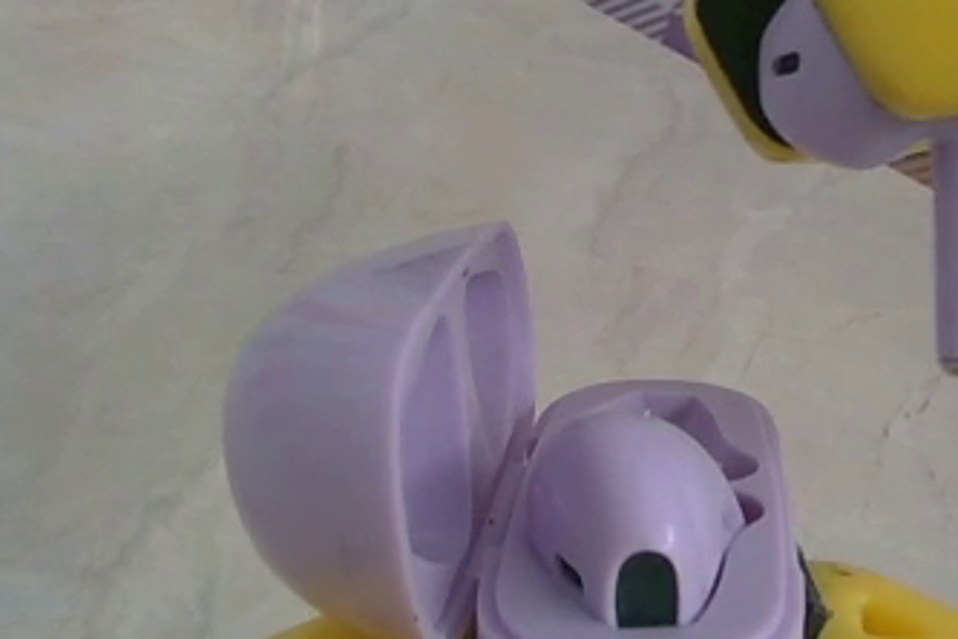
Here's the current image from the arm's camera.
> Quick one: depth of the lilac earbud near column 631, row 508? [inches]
2.5
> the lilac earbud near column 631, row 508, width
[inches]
0.5
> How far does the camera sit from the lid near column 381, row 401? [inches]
2.4
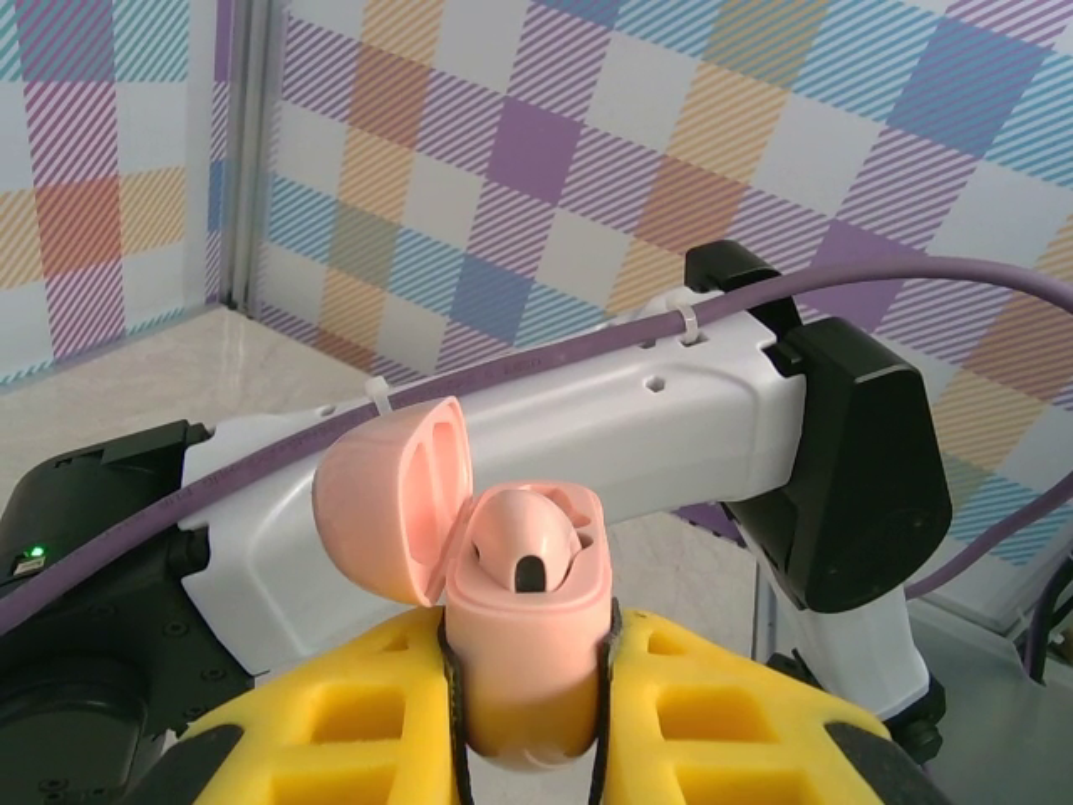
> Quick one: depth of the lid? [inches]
3.2
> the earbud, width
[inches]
0.5
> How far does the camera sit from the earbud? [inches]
3.0
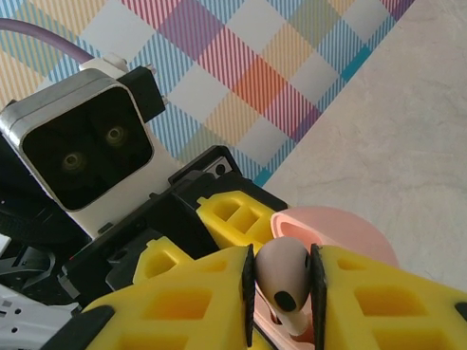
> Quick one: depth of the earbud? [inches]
3.2
